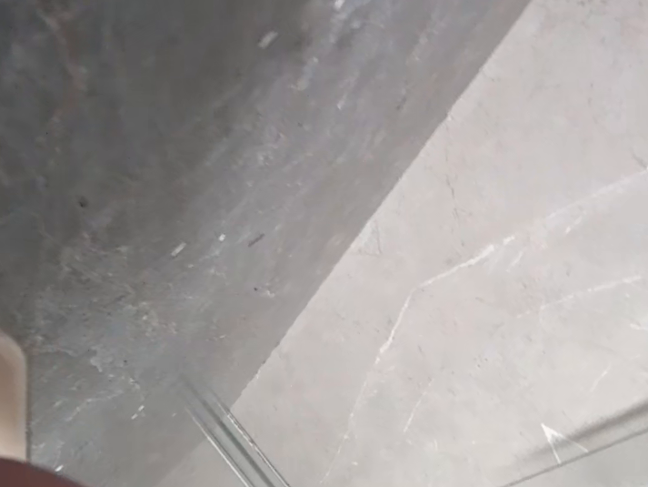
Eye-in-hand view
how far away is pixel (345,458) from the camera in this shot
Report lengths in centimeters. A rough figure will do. Pixel (345,458) sits about 69 cm away.
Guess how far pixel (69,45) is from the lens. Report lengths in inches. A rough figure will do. 3 in, roughly.
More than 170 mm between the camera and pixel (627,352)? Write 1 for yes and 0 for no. 1
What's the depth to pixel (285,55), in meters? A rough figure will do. About 0.15 m.
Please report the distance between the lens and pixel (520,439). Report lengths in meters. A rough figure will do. It's about 0.51 m away.
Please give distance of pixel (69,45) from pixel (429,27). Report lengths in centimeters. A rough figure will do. Close to 16 cm.
